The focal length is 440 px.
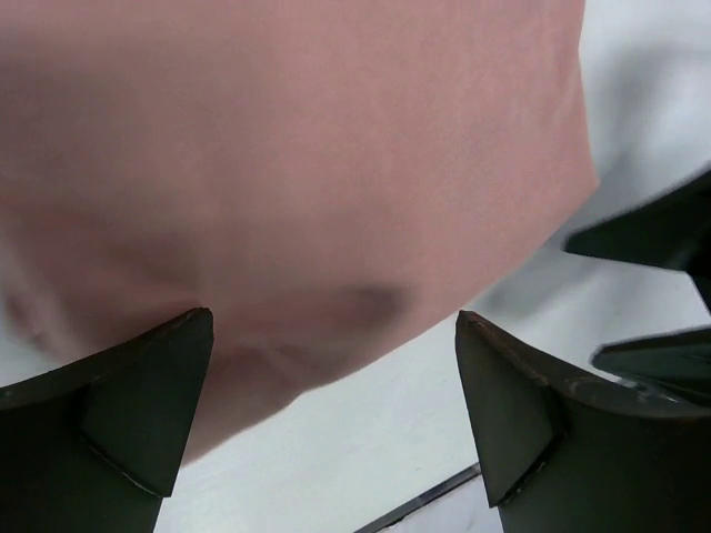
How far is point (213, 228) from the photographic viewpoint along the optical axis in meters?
0.148

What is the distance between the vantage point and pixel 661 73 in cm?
26.8

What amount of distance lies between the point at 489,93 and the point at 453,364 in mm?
173

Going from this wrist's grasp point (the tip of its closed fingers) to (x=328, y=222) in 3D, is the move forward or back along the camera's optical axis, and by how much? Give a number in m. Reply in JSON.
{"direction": "forward", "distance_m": 0.022}

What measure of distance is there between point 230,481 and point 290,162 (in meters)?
0.174

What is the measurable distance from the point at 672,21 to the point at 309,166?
0.246 metres

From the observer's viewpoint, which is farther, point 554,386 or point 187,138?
point 187,138

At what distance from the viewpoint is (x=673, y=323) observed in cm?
47.6

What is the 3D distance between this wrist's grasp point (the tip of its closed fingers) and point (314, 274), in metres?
0.031

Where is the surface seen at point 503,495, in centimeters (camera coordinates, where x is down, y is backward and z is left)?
(5.4, -10.3, -3.7)

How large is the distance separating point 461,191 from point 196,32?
128 mm

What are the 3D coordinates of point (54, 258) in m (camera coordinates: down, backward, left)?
(-0.004, -0.129, 0.088)

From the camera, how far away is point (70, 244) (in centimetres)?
13.0

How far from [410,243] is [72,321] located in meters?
0.135

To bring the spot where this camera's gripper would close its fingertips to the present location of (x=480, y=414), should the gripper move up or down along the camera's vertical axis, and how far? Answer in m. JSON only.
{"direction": "down", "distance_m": 0.023}

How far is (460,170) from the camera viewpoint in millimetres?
198

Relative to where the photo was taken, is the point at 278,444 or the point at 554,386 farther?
the point at 278,444

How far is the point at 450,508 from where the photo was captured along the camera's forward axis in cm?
37.7

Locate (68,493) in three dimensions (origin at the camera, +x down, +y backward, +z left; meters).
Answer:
(0.039, -0.076, 0.049)

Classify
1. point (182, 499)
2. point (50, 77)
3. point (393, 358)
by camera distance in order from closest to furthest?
point (50, 77) < point (182, 499) < point (393, 358)

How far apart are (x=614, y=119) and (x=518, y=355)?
9.25 inches

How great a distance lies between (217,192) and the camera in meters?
0.145

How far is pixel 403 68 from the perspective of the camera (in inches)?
6.49

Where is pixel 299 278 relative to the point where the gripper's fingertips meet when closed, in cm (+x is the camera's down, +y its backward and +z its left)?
(-1.4, -2.3, 1.3)

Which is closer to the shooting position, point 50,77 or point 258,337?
point 50,77

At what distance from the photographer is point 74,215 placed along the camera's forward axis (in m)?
0.127

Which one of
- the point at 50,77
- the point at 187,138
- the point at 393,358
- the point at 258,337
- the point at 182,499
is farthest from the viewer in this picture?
the point at 393,358
